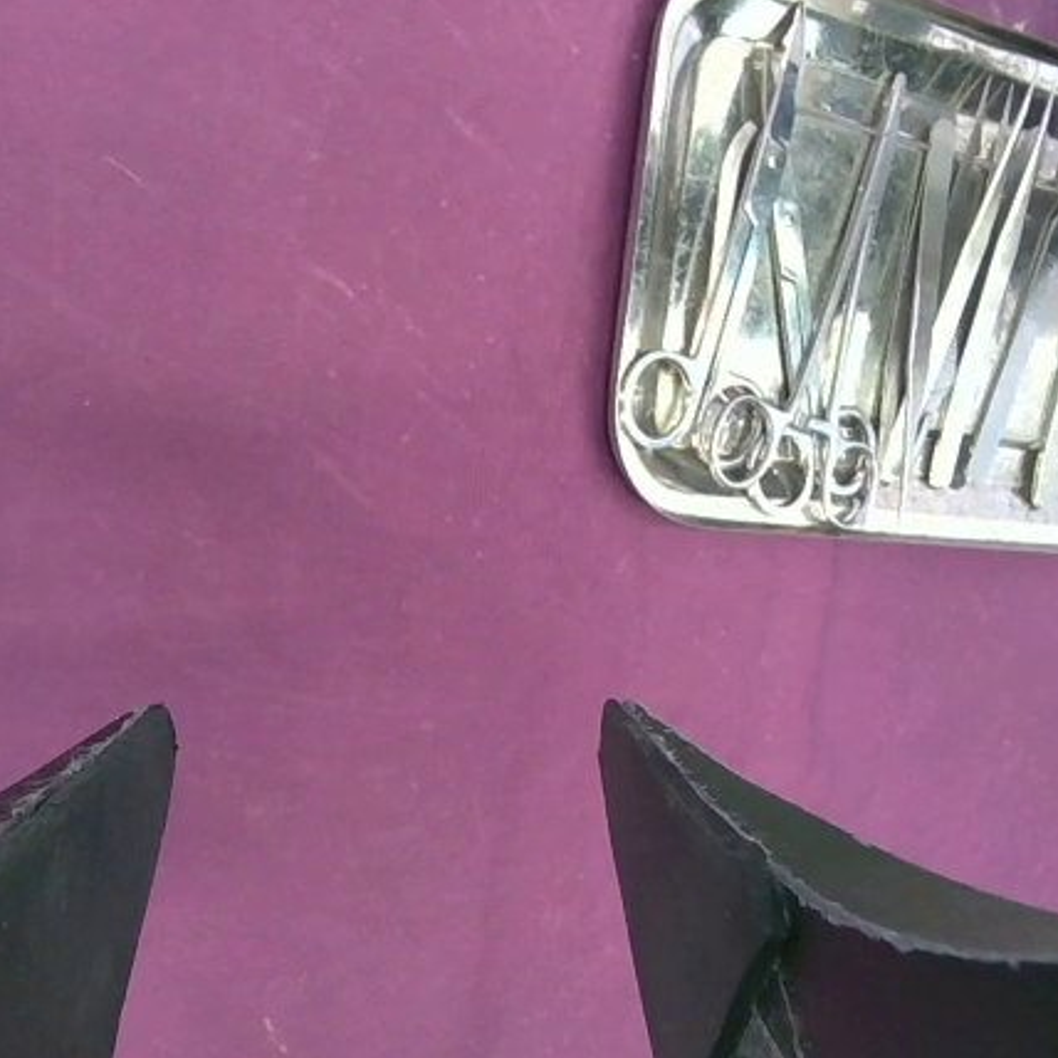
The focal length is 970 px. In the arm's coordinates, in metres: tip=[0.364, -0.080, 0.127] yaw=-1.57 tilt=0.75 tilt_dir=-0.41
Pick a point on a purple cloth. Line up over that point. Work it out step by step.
Purple cloth: pixel (181, 285)
Going straight down, the gripper lands at: (253, 581)
Error right in the image ≈ -0.016 m
Error up in the image ≈ 0.074 m
Image right, in the arm's axes = (cos(yaw), sin(yaw)) = (cos(-1.57), sin(-1.57)) = (0.001, -1.000)
Image up, in the arm's axes = (-sin(yaw), cos(yaw)) = (1.000, 0.001)
Move = error right × image right + error up × image up = -0.016 × (0.001, -1.000) + 0.074 × (1.000, 0.001) = (0.074, 0.016) m
New position = tip + move = (0.364, -0.080) + (0.074, 0.016) = (0.438, -0.064) m
Length of the move = √(0.074² + 0.016²) = 0.076 m
Lined up before moving (within 0.02 m)? 0.076 ≥ 0.02, so no
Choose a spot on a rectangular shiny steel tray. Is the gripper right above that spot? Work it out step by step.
Rectangular shiny steel tray: pixel (873, 28)
Going straight down, the gripper lands at: (253, 581)
Error right in the image ≈ 0.192 m
Error up in the image ≈ 0.161 m
Image right, in the arm's axes = (cos(yaw), sin(yaw)) = (cos(-1.57), sin(-1.57)) = (0.001, -1.000)
Image up, in the arm's axes = (-sin(yaw), cos(yaw)) = (1.000, 0.001)
Move = error right × image right + error up × image up = 0.192 × (0.001, -1.000) + 0.161 × (1.000, 0.001) = (0.161, -0.192) m
New position = tip + move = (0.364, -0.080) + (0.161, -0.192) = (0.525, -0.272) m
Length of the move = √(0.161² + (-0.192)²) = 0.251 m
Lined up (within 0.02 m)? 0.251 ≥ 0.02, so no
